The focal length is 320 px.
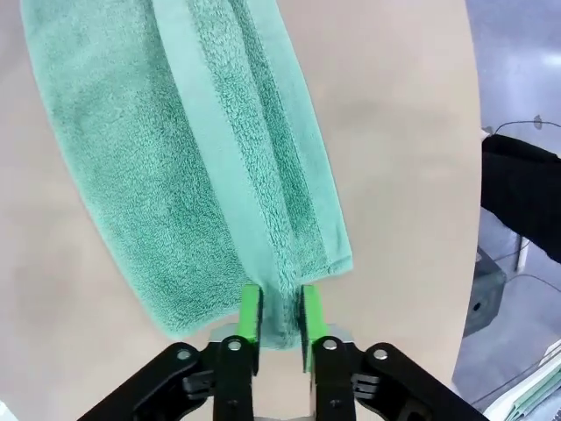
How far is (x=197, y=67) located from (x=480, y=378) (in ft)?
8.344

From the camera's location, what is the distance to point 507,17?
3.345 ft

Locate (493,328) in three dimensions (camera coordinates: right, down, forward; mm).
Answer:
(1317, 699, 1584)

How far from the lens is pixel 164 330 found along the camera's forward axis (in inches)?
9.09

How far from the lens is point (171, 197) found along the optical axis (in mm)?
199

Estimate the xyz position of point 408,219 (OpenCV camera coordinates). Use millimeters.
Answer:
(98, 3, 234)

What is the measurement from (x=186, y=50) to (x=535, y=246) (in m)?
2.007

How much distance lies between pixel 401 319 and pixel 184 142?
0.773ft

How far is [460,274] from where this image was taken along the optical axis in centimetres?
26.6

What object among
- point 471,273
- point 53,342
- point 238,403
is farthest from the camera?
point 471,273

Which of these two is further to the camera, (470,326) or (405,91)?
(470,326)

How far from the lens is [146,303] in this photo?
0.221 m

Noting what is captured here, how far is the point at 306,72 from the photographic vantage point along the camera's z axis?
0.186 metres

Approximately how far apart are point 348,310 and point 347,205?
0.304 ft

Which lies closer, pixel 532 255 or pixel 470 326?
pixel 470 326

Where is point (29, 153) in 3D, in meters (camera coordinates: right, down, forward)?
(-0.179, -0.045, 0.171)

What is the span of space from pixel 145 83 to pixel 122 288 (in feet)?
0.485

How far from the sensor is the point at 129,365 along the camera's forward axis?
9.50 inches

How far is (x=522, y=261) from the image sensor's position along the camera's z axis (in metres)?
1.411

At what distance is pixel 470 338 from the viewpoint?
157.2 centimetres

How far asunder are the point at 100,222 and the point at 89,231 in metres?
0.013

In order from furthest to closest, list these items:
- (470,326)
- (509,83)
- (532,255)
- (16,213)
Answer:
1. (532,255)
2. (509,83)
3. (470,326)
4. (16,213)
